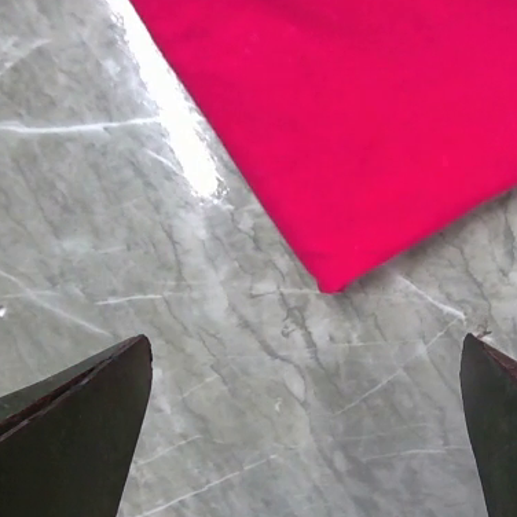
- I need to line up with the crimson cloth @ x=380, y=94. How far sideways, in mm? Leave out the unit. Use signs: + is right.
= 27
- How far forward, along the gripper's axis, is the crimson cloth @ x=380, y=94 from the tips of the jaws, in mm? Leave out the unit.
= 105
